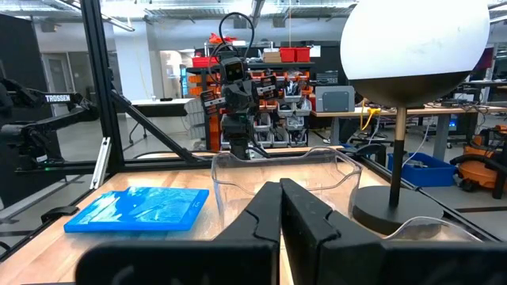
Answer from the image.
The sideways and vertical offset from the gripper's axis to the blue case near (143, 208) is 21.0 cm to the left and 21.2 cm down.
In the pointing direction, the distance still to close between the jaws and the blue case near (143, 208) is 29.2 cm.
